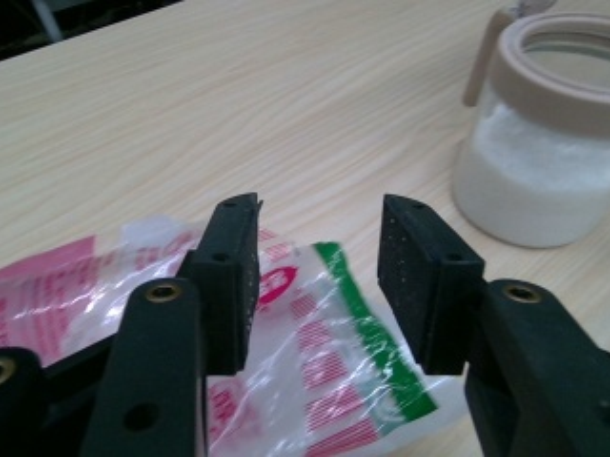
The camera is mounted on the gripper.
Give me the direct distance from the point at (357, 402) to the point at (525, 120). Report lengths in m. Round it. 0.14 m.
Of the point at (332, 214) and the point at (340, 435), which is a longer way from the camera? The point at (332, 214).
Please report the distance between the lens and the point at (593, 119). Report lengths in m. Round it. 0.16 m.
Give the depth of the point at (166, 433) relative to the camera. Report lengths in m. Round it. 0.05 m.
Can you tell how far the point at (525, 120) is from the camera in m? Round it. 0.18 m.
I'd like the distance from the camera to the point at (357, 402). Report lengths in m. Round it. 0.14 m.
